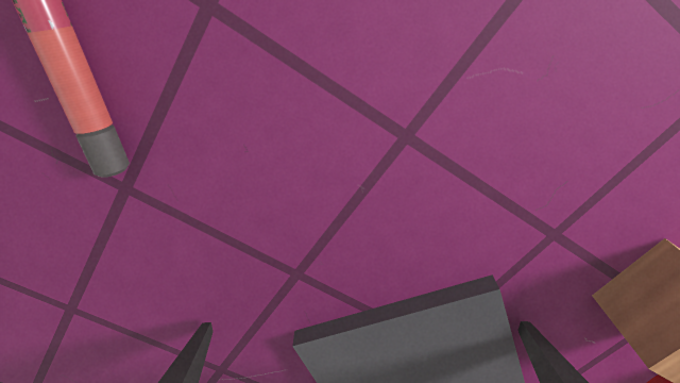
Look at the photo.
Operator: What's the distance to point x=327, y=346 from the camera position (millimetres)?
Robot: 130 mm.
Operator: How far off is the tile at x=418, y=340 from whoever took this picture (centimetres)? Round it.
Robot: 13 cm.
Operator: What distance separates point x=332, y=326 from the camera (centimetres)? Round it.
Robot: 13 cm.
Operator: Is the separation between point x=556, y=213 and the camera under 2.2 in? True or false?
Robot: False.
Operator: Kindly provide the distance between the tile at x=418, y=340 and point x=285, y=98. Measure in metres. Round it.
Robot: 0.09 m.
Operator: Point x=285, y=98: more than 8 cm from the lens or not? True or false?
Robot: True.
